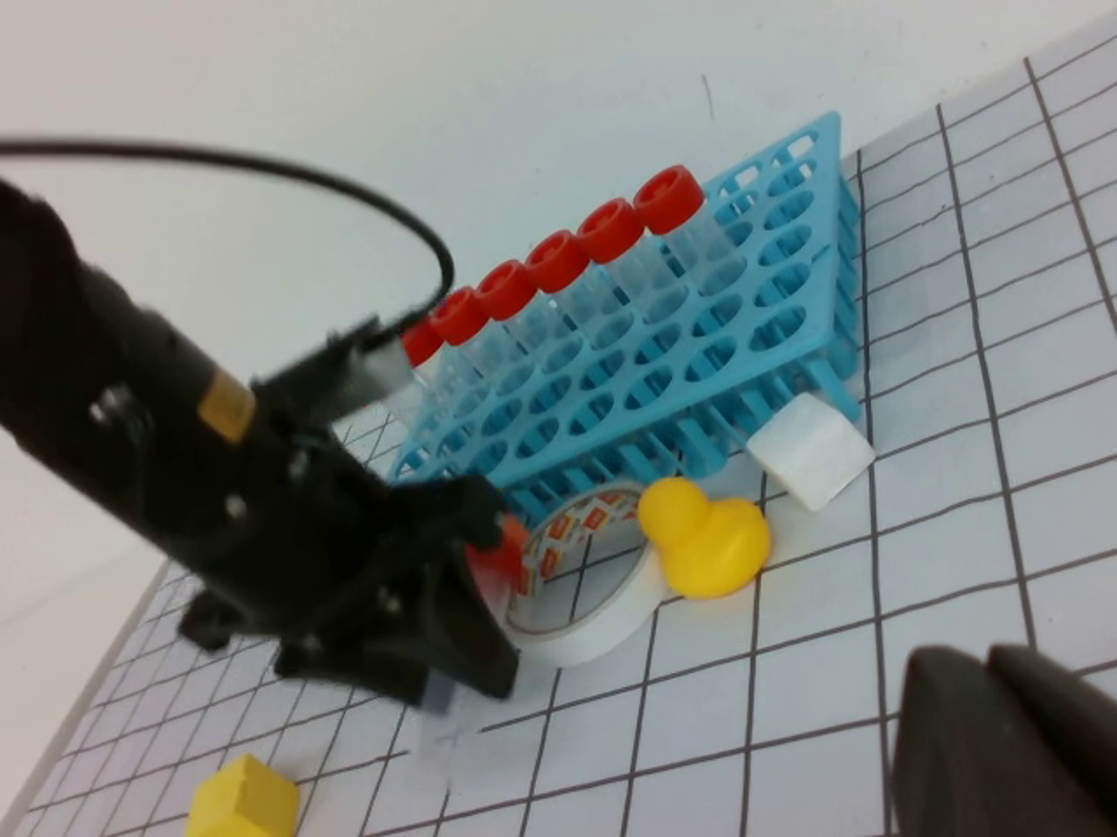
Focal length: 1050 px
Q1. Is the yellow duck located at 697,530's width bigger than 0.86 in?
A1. Yes.

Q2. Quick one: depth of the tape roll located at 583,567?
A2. 46.1 cm, roughly.

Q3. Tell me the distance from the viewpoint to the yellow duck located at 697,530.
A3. Roughly 39.4 cm.

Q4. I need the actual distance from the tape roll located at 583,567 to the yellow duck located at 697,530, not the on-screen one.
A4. Around 8.1 cm.

